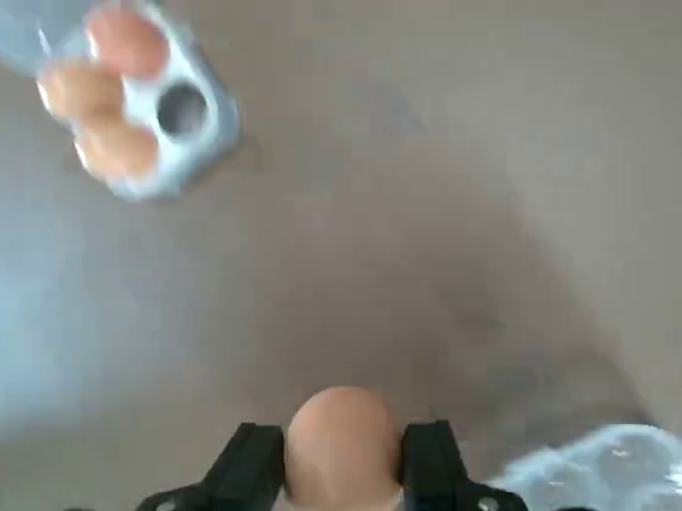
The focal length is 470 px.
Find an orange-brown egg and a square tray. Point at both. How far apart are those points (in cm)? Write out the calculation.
Orange-brown egg: pixel (340, 454), depth ≈ 12.6 cm
Square tray: pixel (142, 104), depth ≈ 31.7 cm
Difference in the image plane ≈ 22.9 cm
Depth difference = 31.7 − 12.6 = 19.1 cm
Straight-line distance = √(difference in the image plane² + depth difference²) = √(22.9² + 19.1²) = 29.8 cm
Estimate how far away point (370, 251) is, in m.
0.33
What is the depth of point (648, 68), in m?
0.26
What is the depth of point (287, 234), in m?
0.34
